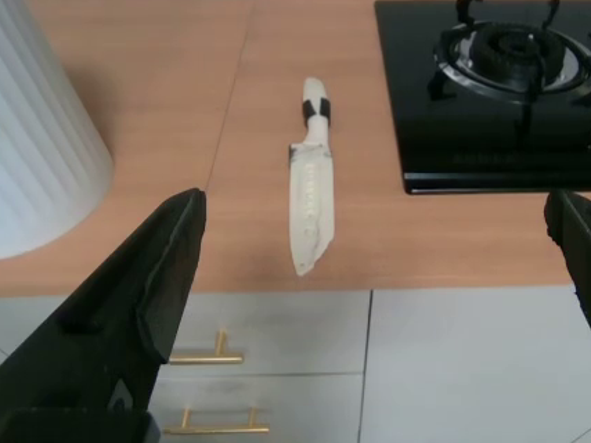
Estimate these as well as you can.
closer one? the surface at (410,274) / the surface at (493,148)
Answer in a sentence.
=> Of the surface at (410,274) and the surface at (493,148), the lower depth value goes to the surface at (410,274).
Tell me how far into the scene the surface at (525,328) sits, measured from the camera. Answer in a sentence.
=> Measured from the camera, the surface at (525,328) is 0.431 m away.
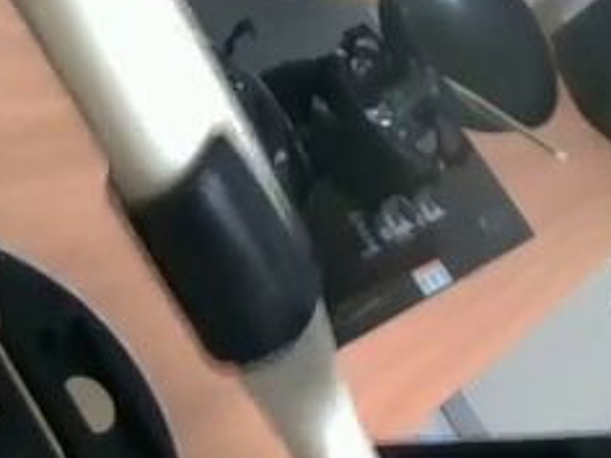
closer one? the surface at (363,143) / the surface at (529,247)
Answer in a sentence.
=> Of the surface at (363,143) and the surface at (529,247), the lower depth value goes to the surface at (363,143).
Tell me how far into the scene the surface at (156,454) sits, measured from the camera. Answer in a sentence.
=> Measured from the camera, the surface at (156,454) is 0.232 m away.
